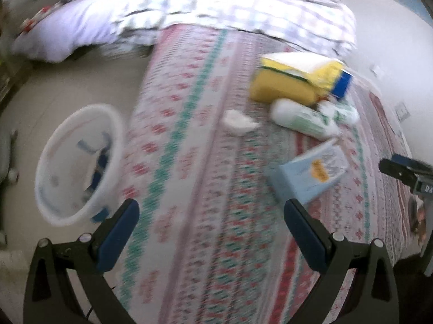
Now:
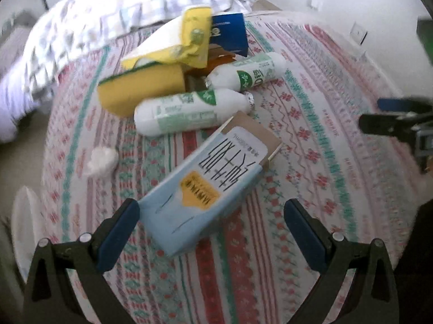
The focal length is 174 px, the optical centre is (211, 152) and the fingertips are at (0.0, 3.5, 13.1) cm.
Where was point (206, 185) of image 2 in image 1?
[324, 170]
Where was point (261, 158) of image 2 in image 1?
[345, 168]
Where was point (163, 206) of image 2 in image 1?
[301, 172]
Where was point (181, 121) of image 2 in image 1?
[305, 125]
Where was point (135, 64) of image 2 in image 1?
[286, 70]
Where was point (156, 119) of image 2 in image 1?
[296, 117]
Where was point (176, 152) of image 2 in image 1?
[291, 143]
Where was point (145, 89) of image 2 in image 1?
[294, 93]
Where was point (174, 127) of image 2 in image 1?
[298, 126]
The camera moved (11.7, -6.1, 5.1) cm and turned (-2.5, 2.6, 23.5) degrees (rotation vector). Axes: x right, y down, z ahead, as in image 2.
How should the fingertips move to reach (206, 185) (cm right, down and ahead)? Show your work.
Match in image 1: (324, 170)
Lens distortion: too large to triangulate
Depth ≈ 11.9 cm
Right of the camera = (x - centre x) × depth / focal length = (206 - 211) × 11.9 / 174 = -0.3 cm
Down from the camera = (y - centre y) × depth / focal length = (185 - 152) × 11.9 / 174 = 2.3 cm
From the fingertips = (right, down, depth) - fingertips = (-0.3, 2.3, 11.9) - (0.0, 3.5, 13.1) = (-0.3, -1.2, -1.2) cm
Between the fingers? maybe
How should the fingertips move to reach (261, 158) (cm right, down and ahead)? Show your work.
Match in image 1: (345, 168)
Lens distortion: too large to triangulate
Depth ≈ 12.6 cm
Right of the camera = (x - centre x) × depth / focal length = (261 - 211) × 12.6 / 174 = 3.6 cm
Down from the camera = (y - centre y) × depth / focal length = (158 - 152) × 12.6 / 174 = 0.4 cm
From the fingertips = (right, down, depth) - fingertips = (3.6, 0.4, 12.6) - (0.0, 3.5, 13.1) = (3.6, -3.1, -0.5) cm
Between the fingers? no
